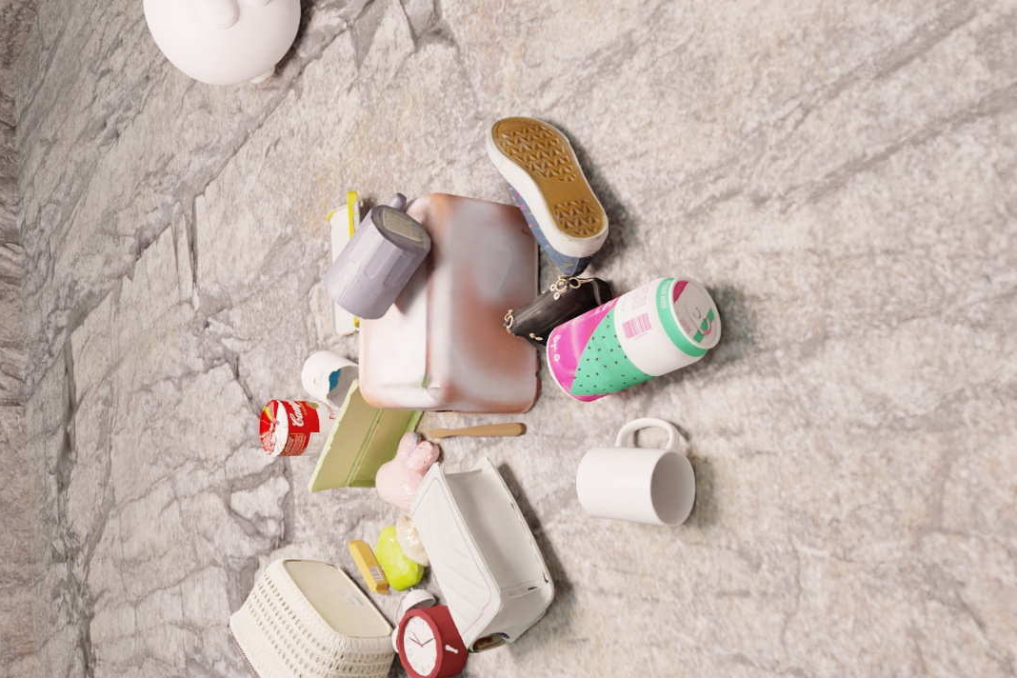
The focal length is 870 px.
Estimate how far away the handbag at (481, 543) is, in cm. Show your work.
Endpoints: (438, 464), (509, 643)
True size ≈ 22.9 cm
Apparent size = √((509 − 438)² + (643 − 464)²) = 193 px
Depth = focal length × true size ÷ apparent size = 870 × 22.9 ÷ 193 = 103.2 cm
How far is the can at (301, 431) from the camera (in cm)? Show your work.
Endpoints: (258, 424), (333, 424)
True size ≈ 11.4 cm
Apparent size = 333 − 258 = 75 px
Depth = focal length × true size ÷ apparent size = 870 × 11.4 ÷ 75 = 132.2 cm
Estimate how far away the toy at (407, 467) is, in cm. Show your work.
Endpoints: (420, 436), (385, 501)
True size ≈ 10.1 cm
Apparent size = √((420 − 385)² + (501 − 436)²) = 74 px
Depth = focal length × true size ÷ apparent size = 870 × 10.1 ÷ 74 = 118.7 cm
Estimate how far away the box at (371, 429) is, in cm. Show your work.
Endpoints: (359, 384), (308, 489)
True size ≈ 15.9 cm
Apparent size = √((359 − 308)² + (489 − 384)²) = 117 px
Depth = focal length × true size ÷ apparent size = 870 × 15.9 ÷ 117 = 118.2 cm
